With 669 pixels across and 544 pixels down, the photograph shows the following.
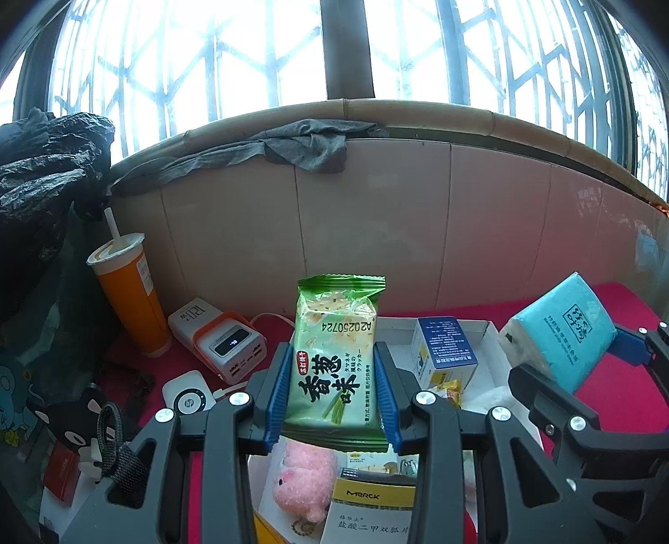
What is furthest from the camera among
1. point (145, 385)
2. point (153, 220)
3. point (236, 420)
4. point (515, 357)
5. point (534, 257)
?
point (534, 257)

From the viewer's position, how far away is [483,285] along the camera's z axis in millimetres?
370

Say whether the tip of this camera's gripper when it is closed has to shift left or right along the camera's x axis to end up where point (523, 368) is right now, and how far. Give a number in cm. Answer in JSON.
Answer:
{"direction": "right", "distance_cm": 8.6}

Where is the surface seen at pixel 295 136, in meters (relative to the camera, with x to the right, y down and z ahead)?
(-0.044, -0.173, 0.270)

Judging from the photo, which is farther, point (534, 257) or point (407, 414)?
point (534, 257)

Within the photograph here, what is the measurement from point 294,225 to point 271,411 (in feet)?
0.905

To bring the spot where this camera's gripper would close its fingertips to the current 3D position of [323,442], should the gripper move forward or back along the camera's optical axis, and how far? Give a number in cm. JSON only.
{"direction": "back", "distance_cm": 3.6}

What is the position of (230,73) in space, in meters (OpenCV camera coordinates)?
(-0.218, -0.443, 0.381)

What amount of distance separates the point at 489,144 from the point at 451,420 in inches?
15.31

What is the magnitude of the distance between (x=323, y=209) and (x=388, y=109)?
0.162 metres

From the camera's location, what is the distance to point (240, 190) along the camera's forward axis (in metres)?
0.297

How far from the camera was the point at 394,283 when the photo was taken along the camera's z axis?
0.366 meters

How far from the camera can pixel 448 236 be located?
33.0cm

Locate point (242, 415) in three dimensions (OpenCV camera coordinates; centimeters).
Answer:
(-2.9, 4.2, 7.0)

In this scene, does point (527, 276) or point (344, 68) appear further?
point (527, 276)

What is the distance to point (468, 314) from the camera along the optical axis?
373mm

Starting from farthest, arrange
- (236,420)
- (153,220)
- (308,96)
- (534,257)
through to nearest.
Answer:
(308,96) → (534,257) → (153,220) → (236,420)

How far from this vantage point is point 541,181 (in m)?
0.279

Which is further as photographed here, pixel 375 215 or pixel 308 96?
pixel 308 96

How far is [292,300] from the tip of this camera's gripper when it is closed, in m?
0.256

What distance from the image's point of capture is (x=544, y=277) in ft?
1.194

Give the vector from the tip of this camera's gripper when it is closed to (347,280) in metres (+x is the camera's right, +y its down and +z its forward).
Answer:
(0.009, -0.036, 0.016)

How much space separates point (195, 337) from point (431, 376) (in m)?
0.272

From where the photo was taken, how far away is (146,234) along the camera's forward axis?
1.046ft

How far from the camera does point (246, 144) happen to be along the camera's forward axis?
275mm

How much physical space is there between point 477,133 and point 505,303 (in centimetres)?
29.0

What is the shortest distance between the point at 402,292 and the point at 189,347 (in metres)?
0.316
